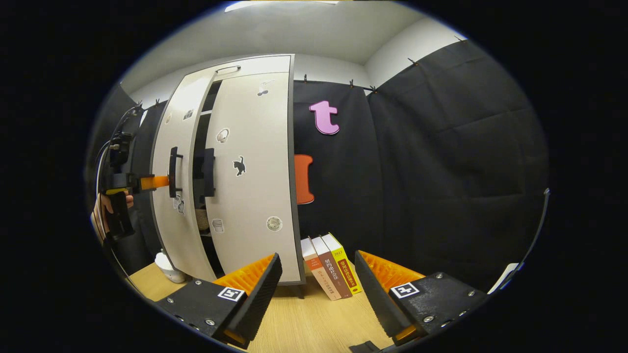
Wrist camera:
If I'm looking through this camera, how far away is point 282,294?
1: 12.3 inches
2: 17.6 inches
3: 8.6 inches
2
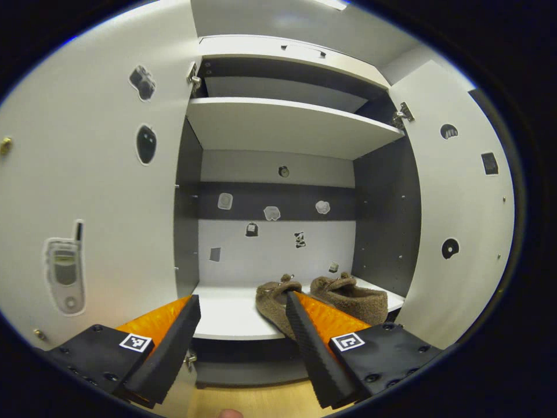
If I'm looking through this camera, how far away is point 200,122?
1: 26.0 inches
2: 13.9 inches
2
